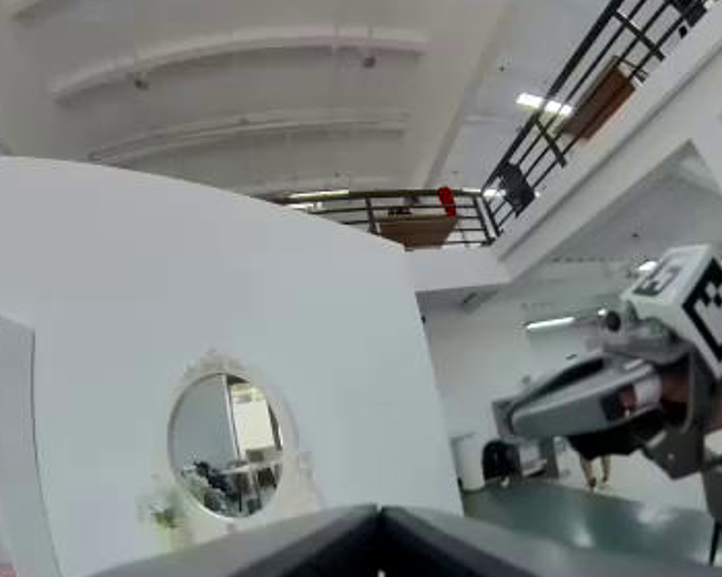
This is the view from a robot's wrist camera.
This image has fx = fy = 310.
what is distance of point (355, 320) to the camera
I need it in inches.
55.1 in from the camera.
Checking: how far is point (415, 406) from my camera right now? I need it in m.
Its depth is about 1.282 m.
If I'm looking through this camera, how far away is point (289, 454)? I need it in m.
Somewhere near 1.083 m.
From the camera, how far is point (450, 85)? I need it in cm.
Roughly 447.4 cm from the viewpoint.
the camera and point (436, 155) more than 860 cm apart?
no
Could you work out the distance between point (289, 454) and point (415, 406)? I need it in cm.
That's roughly 57.8 cm.
